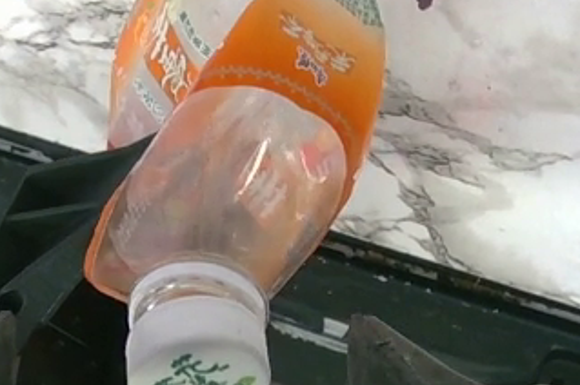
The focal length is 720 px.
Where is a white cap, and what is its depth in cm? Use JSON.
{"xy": [195, 351], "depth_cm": 13.9}
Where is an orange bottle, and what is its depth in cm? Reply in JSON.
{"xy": [251, 39], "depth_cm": 16.9}
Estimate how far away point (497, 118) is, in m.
0.327
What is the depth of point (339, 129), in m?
0.172
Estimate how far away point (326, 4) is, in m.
0.180
